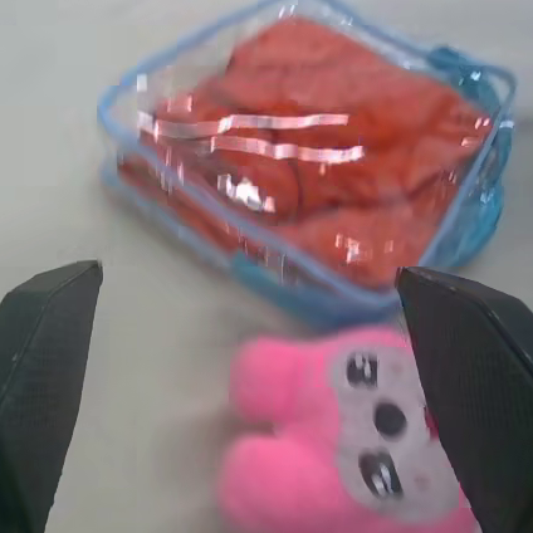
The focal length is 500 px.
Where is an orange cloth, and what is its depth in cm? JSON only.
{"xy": [358, 186], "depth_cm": 26.7}
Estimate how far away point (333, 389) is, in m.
0.18
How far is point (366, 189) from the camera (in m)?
0.27
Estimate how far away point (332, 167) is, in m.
0.27
